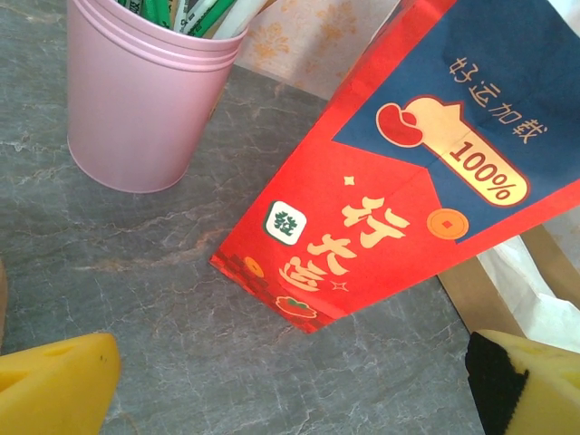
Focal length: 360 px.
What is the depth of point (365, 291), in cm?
24.1
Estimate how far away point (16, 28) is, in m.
0.343
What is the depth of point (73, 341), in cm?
8.7
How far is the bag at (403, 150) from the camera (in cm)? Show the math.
True size ≈ 11.2 cm
Opposite edges: (332, 98), (516, 234)
Size in the image = √((516 - 332)² + (234 - 98)²) = 229 px
Depth = focal length × true size / size in the image = 360 × 11.2 / 229 = 17.6 cm
